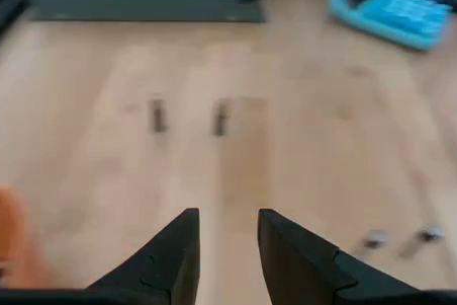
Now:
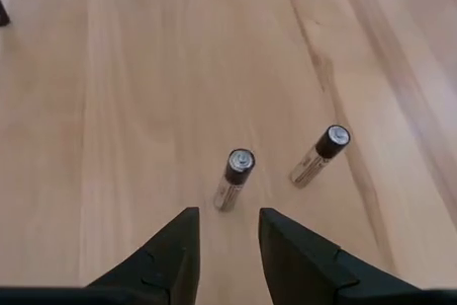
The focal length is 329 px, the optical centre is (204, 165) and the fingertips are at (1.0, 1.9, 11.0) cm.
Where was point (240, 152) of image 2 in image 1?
[378, 231]
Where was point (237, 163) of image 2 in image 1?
[376, 237]
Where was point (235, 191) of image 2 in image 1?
[368, 253]
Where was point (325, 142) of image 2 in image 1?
[425, 233]
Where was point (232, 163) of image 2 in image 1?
[372, 237]
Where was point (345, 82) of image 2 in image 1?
[436, 194]
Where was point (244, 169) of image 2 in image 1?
[379, 241]
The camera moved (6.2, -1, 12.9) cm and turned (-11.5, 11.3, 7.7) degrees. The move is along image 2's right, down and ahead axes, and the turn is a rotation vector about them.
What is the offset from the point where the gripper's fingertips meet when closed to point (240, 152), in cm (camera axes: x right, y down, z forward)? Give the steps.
Same point in image 1: (378, 231)
Lens distortion: small
With the camera's turn undone = (378, 231) rotated by (11.5, -11.3, -7.7) degrees = (303, 144)
Shift in x = 303 - 240 = 63 px
Pixels from centre = 303 - 204 = 99 px
Depth = (focal length · move right - pixels from centre · move ahead) / shift = (329 · 6.2 - 99 · 12.9) / 63 = (2039.8 - 1277.1) / 63 = 762.7 / 63 = 12.1 cm
Right of the camera = (x - centre x) · depth / focal length = (240 - 204) · 12.1 / 329 = 1.3 cm
Down from the camera = (y - centre y) · depth / focal length = (152 - 165) · 12.1 / 329 = -0.5 cm
From the fingertips = (right, down, depth) - fingertips = (1.3, -0.5, 12.1) - (1.0, 1.9, 11.0) = (0.3, -2.4, 1.1) cm
Between the fingers? no
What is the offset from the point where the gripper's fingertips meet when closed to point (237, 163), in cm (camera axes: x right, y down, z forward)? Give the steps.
Same point in image 1: (376, 237)
Lens distortion: small
With the camera's turn undone = (376, 237) rotated by (11.5, -11.3, -7.7) degrees = (301, 150)
Shift in x = 301 - 237 = 64 px
Pixels from centre = 301 - 204 = 97 px
Depth = (focal length · move right - pixels from centre · move ahead) / shift = (329 · 6.2 - 97 · 12.9) / 64 = (2039.8 - 1251.3) / 64 = 788.5 / 64 = 12.3 cm
Right of the camera = (x - centre x) · depth / focal length = (237 - 204) · 12.3 / 329 = 1.2 cm
Down from the camera = (y - centre y) · depth / focal length = (163 - 165) · 12.3 / 329 = -0.1 cm
From the fingertips = (right, down, depth) - fingertips = (1.2, -0.1, 12.3) - (1.0, 1.9, 11.0) = (0.2, -2.0, 1.3) cm
Between the fingers? no
